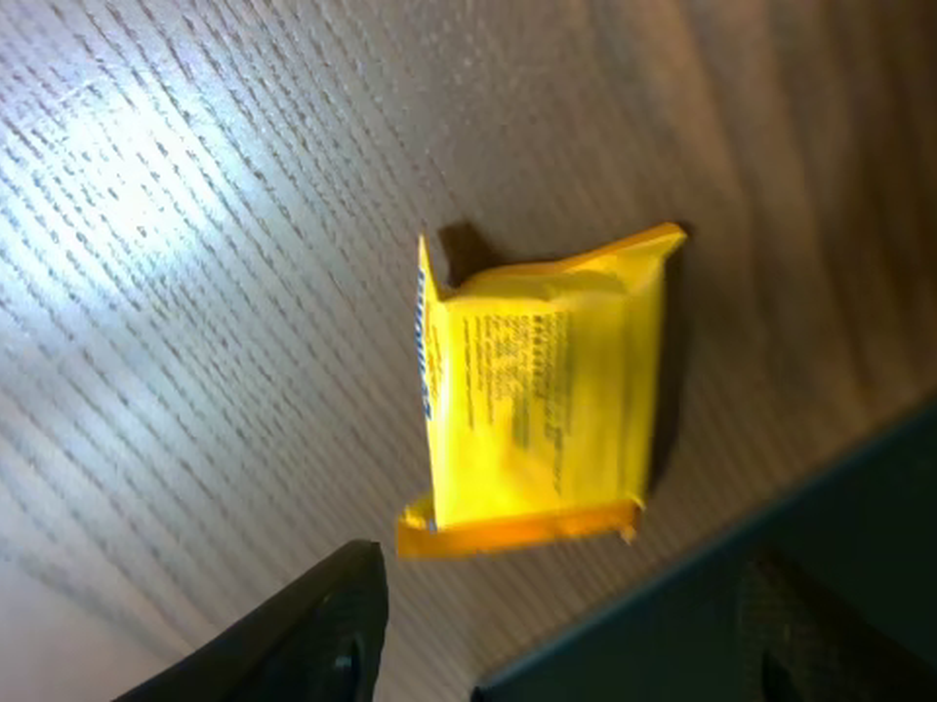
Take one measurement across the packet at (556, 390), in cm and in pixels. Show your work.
Physical size ≈ 5.2 cm
Endpoints: (422, 380), (658, 399)
Apparent size = √((658 − 422)² + (399 − 380)²) = 237 px
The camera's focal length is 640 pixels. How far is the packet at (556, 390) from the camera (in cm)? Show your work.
Depth = focal length × physical size / apparent size = 640 × 5.2 / 237 = 14.0 cm
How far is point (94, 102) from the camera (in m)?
0.130
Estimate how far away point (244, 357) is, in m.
0.152
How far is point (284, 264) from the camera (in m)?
0.145
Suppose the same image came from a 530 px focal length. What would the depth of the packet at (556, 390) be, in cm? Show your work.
Depth = focal length × physical size / apparent size = 530 × 5.2 / 237 = 11.6 cm
